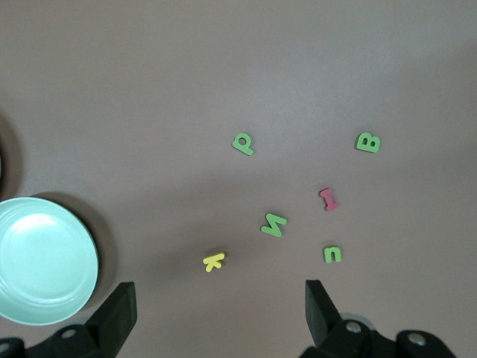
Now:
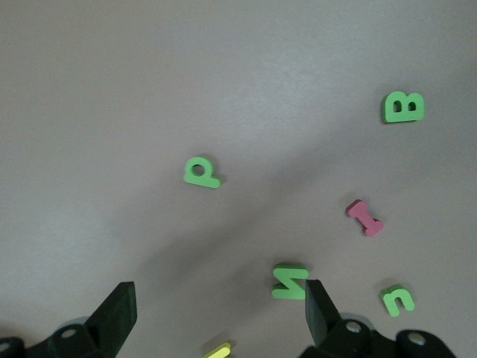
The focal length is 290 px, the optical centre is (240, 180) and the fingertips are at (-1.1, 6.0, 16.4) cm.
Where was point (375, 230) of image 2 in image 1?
[332, 208]
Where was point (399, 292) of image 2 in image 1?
[334, 249]
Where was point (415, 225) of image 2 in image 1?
[356, 212]
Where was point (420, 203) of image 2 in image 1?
[363, 200]
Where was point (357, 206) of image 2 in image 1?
[326, 191]
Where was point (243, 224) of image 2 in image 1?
[257, 181]
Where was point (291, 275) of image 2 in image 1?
[276, 220]
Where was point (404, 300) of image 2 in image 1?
[336, 254]
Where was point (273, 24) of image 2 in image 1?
[311, 73]
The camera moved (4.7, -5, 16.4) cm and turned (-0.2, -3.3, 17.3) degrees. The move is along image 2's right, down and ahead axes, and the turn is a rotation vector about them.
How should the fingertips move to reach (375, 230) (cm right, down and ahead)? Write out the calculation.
In image 1: (332, 208)
Lens distortion: small
With the camera's turn undone = (332, 208) rotated by (0.2, 3.3, -17.3) degrees = (355, 176)
Parallax in y = 176 - 230 = -54 px
Pixels from centre = 176 - 180 = -4 px
Depth = (focal length * move down - pixels from centre * move ahead) / parallax = (290 * (-5) - (-4) * 16.4) / (-54) = (-1450 - (-65.6)) / (-54) = -1384.4 / (-54) = 25.6 cm
Right of the camera: about 12.1 cm
Down from the camera: about 4.5 cm
From the fingertips = (right, down, depth) - fingertips = (12.1, 4.5, 25.6) - (-1.1, 6.0, 16.4) = (13.2, -1.5, 9.2) cm
Would the fingertips close on that exact spot? no
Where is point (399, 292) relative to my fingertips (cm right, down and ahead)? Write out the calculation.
In image 1: (334, 249)
Lens distortion: small
With the camera's turn undone = (334, 249) rotated by (0.2, 3.3, -17.3) degrees = (369, 215)
Parallax in y = 215 - 292 = -77 px
Pixels from centre = 215 - 180 = 35 px
Depth = (focal length * move down - pixels from centre * move ahead) / parallax = (290 * (-5) - 35 * 16.4) / (-77) = (-1450 - 574) / (-77) = -2024 / (-77) = 26.3 cm
Right of the camera: about 14.7 cm
Down from the camera: about 10.3 cm
From the fingertips = (right, down, depth) - fingertips = (14.7, 10.3, 26.3) - (-1.1, 6.0, 16.4) = (15.8, 4.3, 9.9) cm
Would the fingertips close on that exact spot? no
